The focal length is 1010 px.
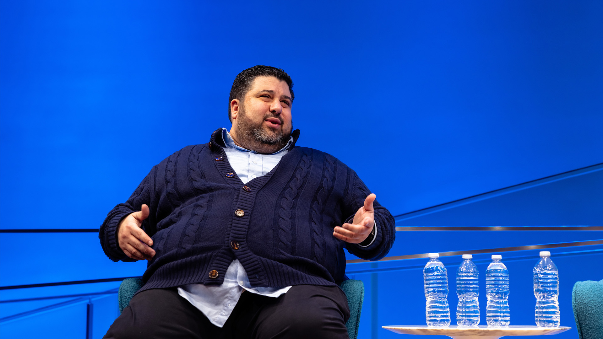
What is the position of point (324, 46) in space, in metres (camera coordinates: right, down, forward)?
(0.14, -0.74, 6.07)

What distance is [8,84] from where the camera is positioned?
18.2 ft

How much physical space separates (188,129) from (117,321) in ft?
11.5

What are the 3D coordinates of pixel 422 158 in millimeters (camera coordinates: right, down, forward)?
(693, -60, 5793)

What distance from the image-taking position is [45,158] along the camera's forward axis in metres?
5.55

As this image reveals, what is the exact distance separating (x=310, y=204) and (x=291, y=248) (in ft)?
1.05

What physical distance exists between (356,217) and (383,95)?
3263 mm

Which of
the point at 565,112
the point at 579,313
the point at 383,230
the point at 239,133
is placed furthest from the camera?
the point at 565,112

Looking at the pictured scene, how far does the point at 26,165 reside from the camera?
17.9 feet

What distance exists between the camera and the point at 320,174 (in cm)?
317

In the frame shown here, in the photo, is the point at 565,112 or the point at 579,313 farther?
the point at 565,112

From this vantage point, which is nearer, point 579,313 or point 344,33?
point 579,313

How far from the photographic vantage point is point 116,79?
228 inches

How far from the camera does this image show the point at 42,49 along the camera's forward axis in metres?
5.70

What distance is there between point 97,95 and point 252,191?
118 inches

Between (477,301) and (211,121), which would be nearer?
(477,301)

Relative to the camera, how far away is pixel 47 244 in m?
5.28

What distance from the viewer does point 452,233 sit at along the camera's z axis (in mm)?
5176

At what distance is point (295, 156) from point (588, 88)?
306cm

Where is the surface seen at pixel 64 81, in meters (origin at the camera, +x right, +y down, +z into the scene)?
(-1.33, -0.50, 5.66)

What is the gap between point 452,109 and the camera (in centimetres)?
582

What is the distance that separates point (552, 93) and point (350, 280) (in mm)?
3280

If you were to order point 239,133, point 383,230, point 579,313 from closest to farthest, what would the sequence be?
point 579,313
point 383,230
point 239,133
